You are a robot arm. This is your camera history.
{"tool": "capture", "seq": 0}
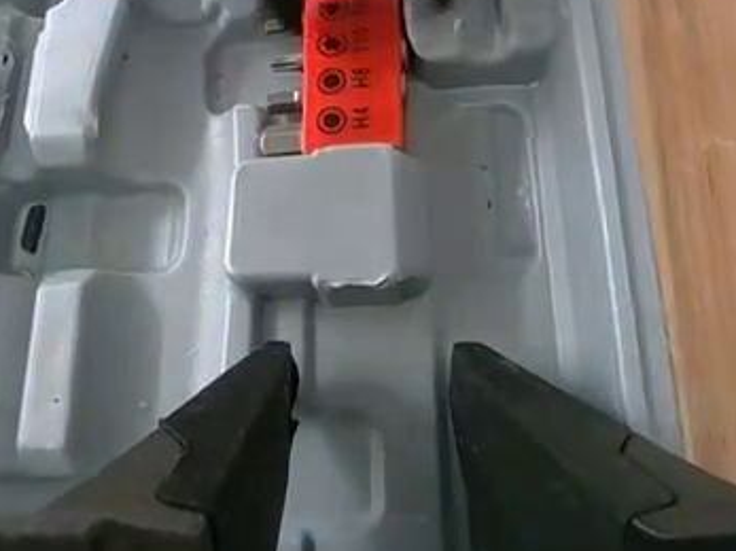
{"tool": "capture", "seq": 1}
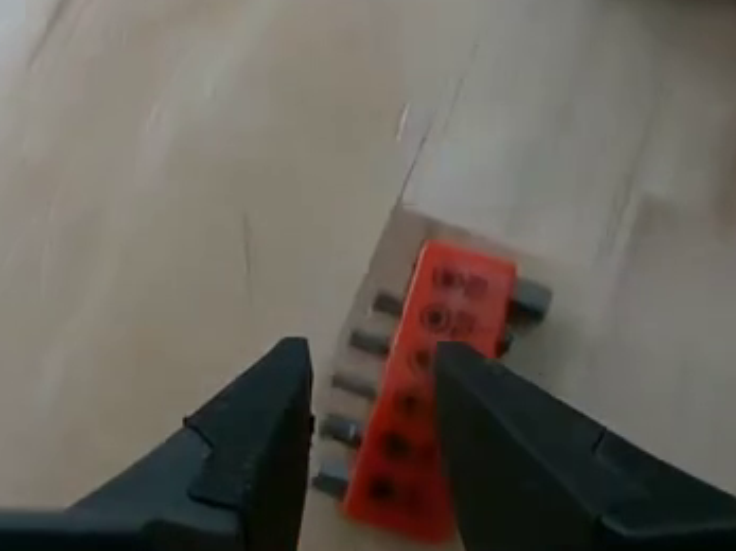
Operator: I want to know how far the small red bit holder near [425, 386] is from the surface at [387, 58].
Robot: It comes to 75 millimetres.
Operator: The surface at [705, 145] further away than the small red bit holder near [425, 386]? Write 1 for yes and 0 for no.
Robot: 1
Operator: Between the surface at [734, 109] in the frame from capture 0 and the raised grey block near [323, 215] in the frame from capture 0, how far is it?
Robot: Roughly 76 millimetres.
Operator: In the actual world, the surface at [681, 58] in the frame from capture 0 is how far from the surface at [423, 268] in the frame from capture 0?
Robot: It's about 66 millimetres.
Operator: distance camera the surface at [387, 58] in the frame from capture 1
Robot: About 148 millimetres from the camera.
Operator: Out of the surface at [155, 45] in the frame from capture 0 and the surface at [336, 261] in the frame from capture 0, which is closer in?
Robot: Closer: the surface at [336, 261] in the frame from capture 0
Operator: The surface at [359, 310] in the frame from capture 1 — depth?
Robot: I'd say 130 millimetres.
